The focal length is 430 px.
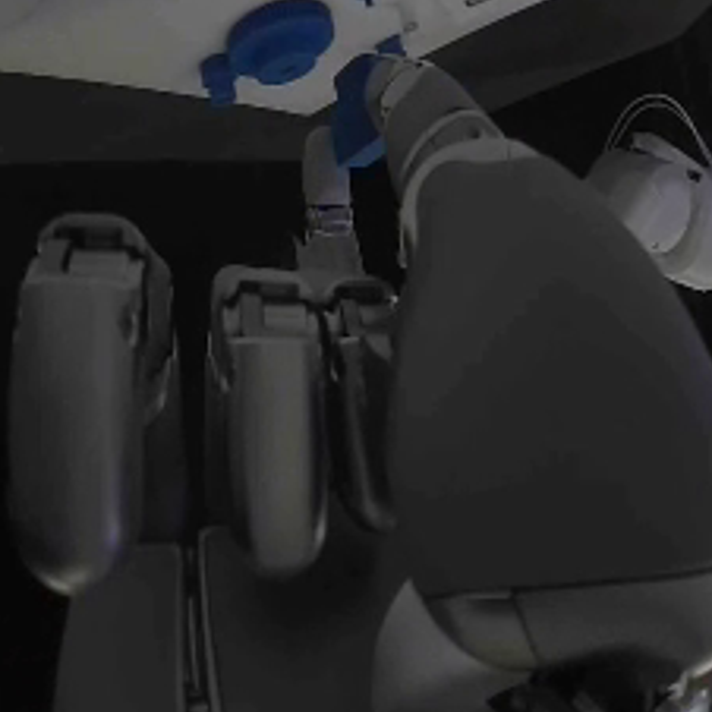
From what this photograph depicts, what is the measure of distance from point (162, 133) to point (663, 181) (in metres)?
0.422

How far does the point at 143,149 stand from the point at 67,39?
0.167m

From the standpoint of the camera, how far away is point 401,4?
21.4cm

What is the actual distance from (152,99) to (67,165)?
10.9cm

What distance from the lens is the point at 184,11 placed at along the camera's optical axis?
158mm

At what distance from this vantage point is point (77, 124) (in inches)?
8.77

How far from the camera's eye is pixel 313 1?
18.4 centimetres

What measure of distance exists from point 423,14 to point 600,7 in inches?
8.03

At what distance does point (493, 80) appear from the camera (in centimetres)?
43.9

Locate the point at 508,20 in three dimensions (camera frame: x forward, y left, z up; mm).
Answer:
(279, -123, 216)

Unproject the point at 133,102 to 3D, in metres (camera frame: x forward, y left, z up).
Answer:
(0.224, 0.144, 0.118)

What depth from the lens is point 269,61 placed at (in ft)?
0.643

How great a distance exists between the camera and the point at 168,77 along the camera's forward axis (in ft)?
0.688

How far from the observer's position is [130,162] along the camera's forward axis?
0.317 meters

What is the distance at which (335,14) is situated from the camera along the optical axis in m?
0.206

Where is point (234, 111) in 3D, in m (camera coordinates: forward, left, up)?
(0.300, 0.099, 0.148)
